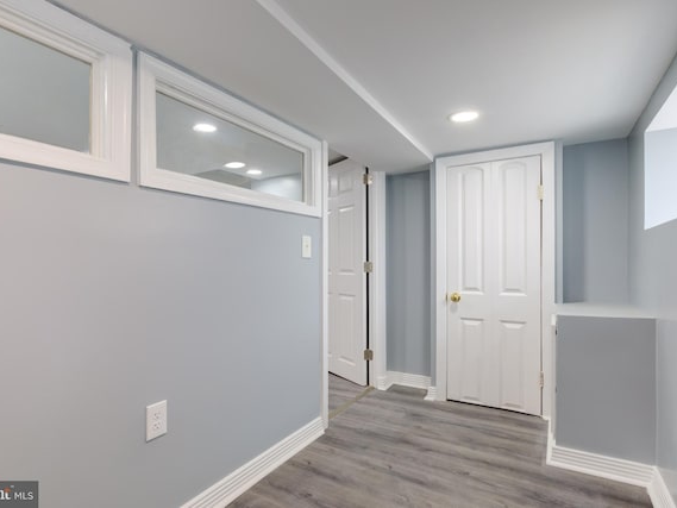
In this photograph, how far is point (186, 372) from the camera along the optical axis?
1633mm

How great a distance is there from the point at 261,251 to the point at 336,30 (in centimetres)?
113

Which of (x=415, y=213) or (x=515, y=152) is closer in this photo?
(x=515, y=152)

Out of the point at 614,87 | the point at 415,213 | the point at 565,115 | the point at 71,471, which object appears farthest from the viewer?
the point at 415,213

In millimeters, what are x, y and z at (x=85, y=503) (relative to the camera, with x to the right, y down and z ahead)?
(-868, 856, 1277)

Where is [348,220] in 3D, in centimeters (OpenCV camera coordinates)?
(9, -33, 369)

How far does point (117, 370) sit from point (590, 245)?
311cm

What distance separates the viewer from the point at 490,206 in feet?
9.80

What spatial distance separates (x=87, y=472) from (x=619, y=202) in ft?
11.3

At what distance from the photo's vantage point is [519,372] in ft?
9.47

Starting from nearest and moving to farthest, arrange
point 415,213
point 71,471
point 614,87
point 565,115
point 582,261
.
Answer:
point 71,471, point 614,87, point 565,115, point 582,261, point 415,213

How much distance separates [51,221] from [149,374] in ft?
2.20

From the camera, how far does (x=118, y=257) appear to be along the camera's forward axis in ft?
4.56

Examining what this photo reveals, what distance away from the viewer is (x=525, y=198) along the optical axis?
2.86 m

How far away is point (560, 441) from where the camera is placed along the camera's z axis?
211cm

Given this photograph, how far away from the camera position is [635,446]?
1.94m

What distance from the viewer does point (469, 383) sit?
307 centimetres

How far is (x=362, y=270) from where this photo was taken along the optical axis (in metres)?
3.52

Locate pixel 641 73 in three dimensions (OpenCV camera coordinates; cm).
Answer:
(145, -87, 180)

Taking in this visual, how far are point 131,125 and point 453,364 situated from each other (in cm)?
282

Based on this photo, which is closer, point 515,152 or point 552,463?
point 552,463

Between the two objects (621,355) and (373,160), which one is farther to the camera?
(373,160)

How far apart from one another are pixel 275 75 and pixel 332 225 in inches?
88.0
